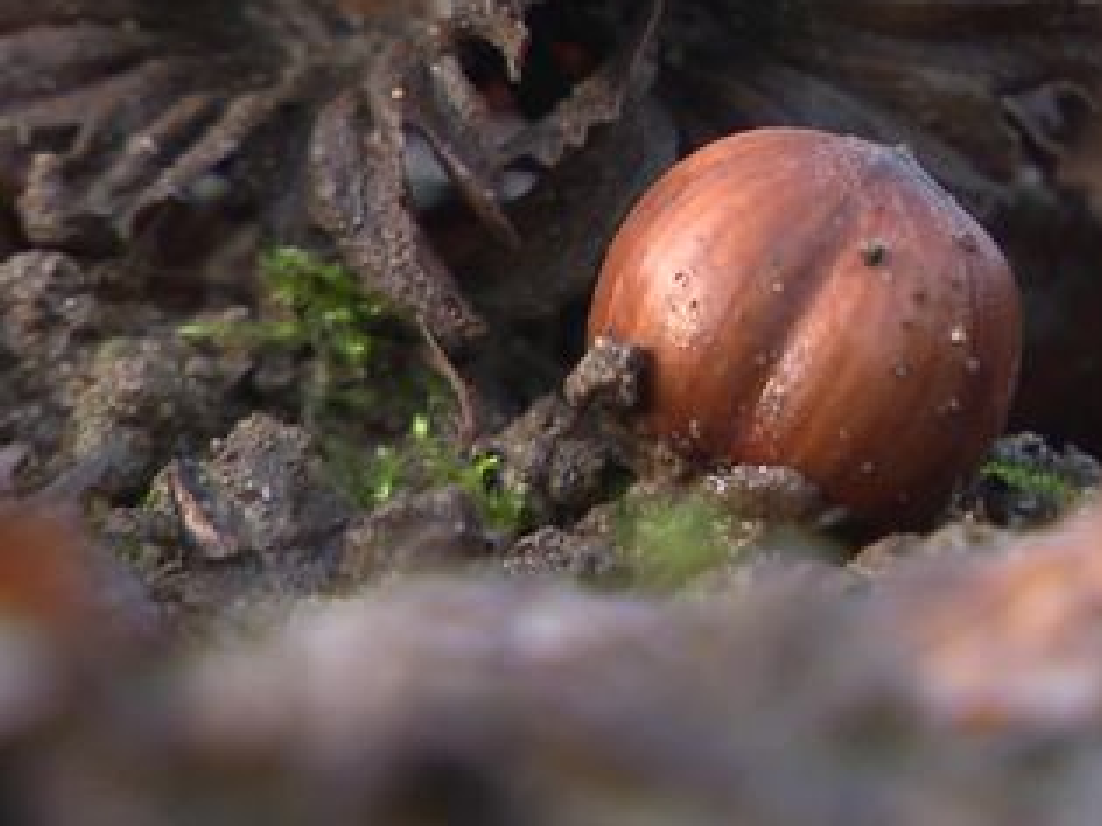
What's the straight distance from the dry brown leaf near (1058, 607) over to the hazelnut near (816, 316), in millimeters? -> 46mm.
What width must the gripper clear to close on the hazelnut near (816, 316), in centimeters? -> 1.5cm.
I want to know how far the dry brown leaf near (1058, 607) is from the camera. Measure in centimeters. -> 12.7cm.
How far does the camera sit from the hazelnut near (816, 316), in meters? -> 0.171m.
